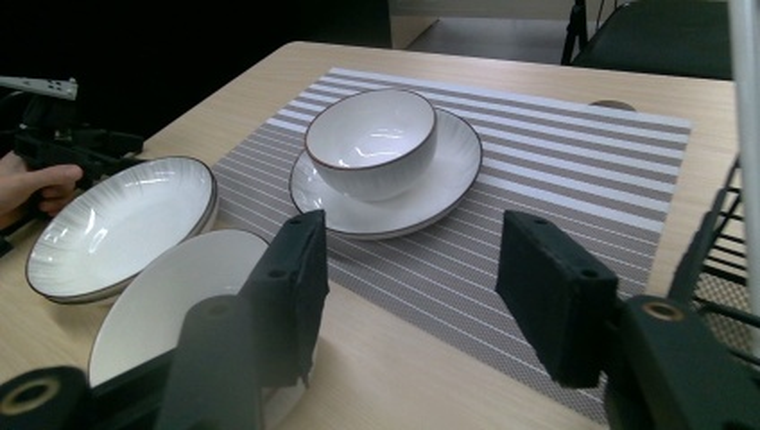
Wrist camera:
Prompt: To get to the bowl located at column 370, row 135, what vertical direction in the photo does the plate located at column 359, row 219 need to move in?
Response: up

Prompt: Is the 0.23m opening of the gripper too small for the bowl located at column 370, row 135? (Y/N)
Response: N

